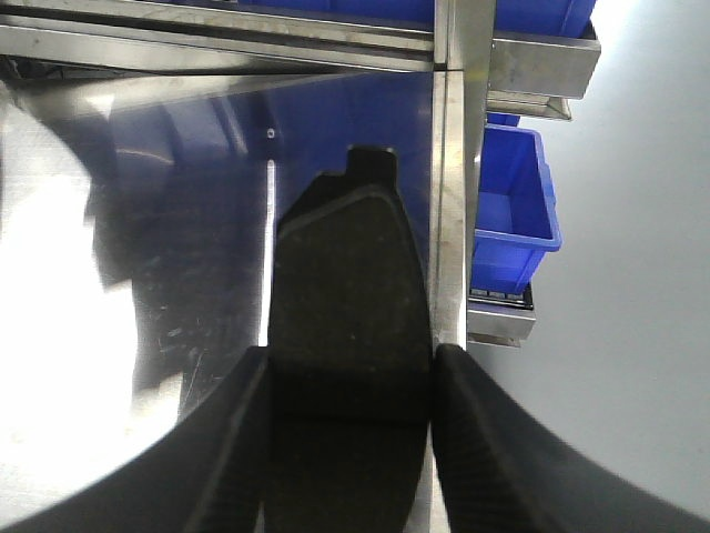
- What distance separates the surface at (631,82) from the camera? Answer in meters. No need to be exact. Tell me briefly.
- Roughly 2.02 m from the viewpoint.
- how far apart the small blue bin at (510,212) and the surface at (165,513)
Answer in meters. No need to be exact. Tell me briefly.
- Close to 1.31 m.
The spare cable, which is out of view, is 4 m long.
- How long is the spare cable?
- The spare cable is 4 m long.
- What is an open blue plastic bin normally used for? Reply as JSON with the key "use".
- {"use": "holding and storing items"}
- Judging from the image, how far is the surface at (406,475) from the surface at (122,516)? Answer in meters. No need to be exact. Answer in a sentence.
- The distance is about 0.07 m.
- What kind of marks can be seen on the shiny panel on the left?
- Scratches and bright reflections
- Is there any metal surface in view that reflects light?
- Yes, there is a shiny metal surface reflecting light.
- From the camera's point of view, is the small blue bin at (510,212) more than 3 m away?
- No
